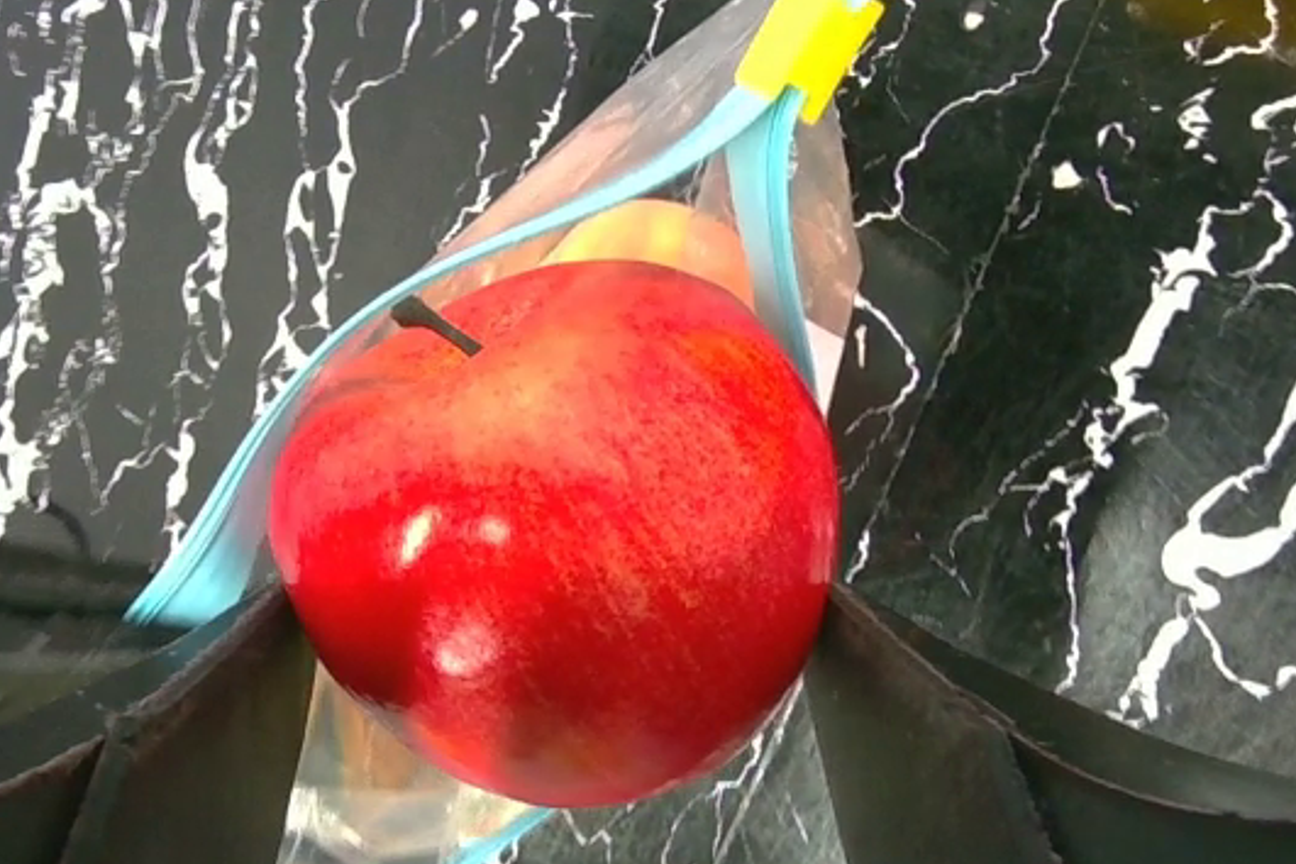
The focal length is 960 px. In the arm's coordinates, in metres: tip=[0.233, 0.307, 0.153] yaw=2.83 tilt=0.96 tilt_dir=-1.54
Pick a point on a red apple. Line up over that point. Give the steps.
Red apple: at (555, 540)
Spot straight below the gripper: (557, 601)
Offset right in the picture ~ 0.017 m
Offset up in the picture ~ 0.011 m
Picture right, in the arm's axes = (cos(yaw), sin(yaw)) = (cos(2.83), sin(2.83)) = (-0.952, 0.307)
Picture up, in the arm's axes = (-sin(yaw), cos(yaw)) = (-0.307, -0.952)
Move = offset right * picture right + offset up * picture up = 0.017 * (-0.952, 0.307) + 0.011 * (-0.307, -0.952) = (-0.020, -0.005) m
Target = tip + move = (0.233, 0.307) + (-0.020, -0.005) = (0.213, 0.302) m
Length of the move = sqrt((-0.020)**2 + (-0.005)**2) = 0.021 m
Lined up before the move (within 0.02 m)? 0.021 >= 0.02, so no
